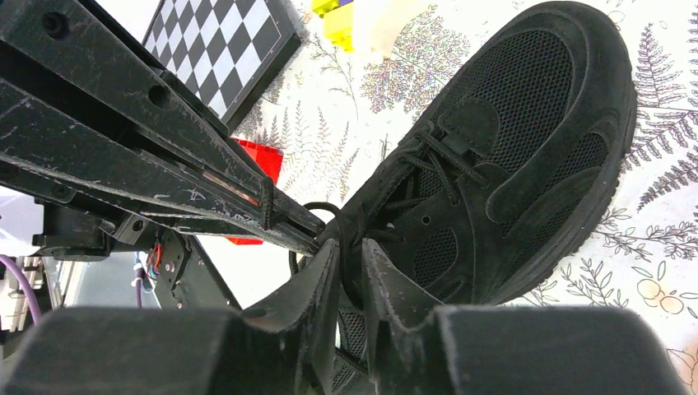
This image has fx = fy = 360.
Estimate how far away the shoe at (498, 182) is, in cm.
16.4
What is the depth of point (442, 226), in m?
0.166
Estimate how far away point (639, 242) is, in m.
0.179
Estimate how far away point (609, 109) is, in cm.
15.4
